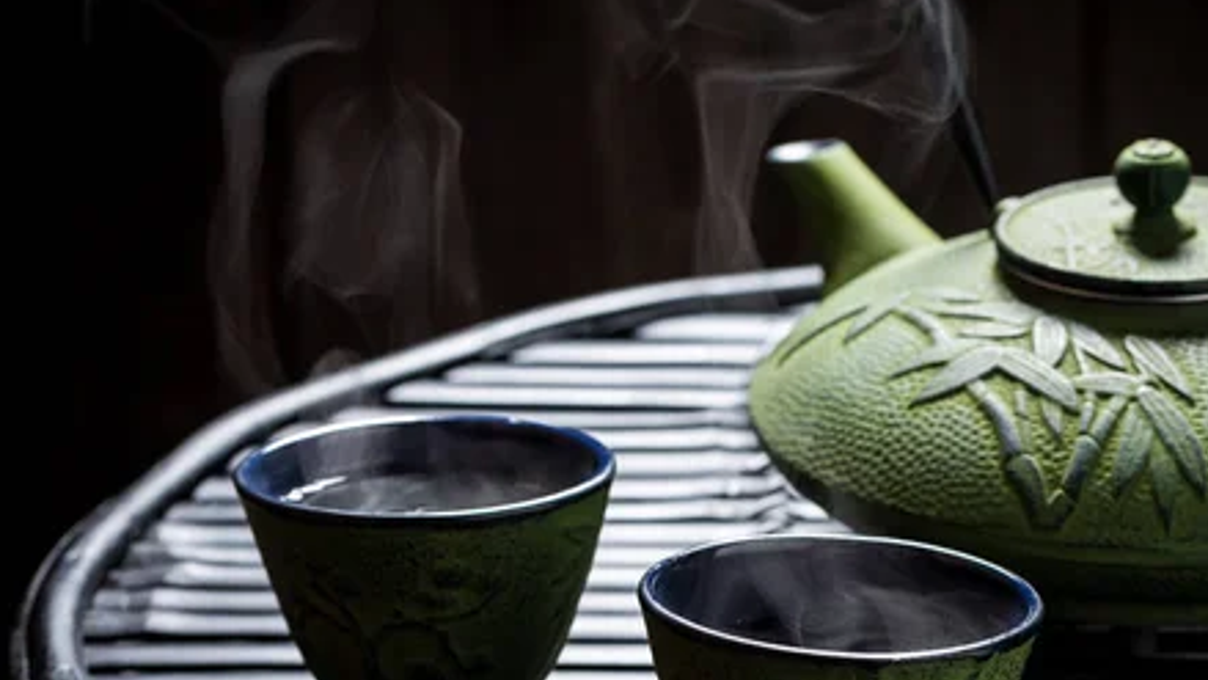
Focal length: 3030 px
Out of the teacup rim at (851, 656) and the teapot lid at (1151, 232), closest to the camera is the teacup rim.
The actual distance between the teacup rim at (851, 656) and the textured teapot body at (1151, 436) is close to 130 millimeters.
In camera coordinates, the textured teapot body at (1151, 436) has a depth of 659 millimeters.
